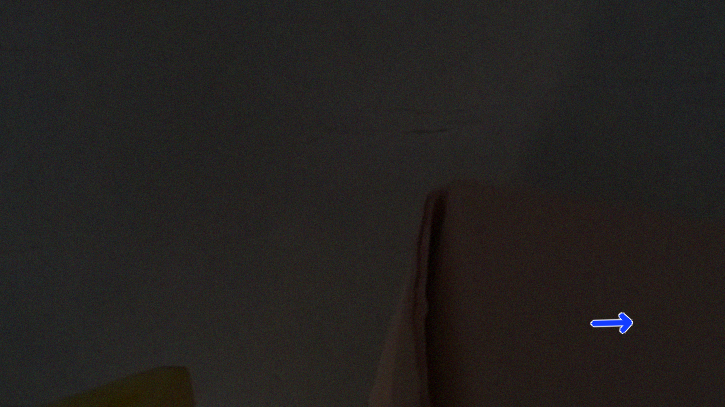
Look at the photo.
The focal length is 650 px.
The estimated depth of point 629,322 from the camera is 75 millimeters.
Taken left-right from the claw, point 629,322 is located 35 millimeters to the right.
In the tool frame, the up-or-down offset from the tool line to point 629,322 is 22 millimeters up.
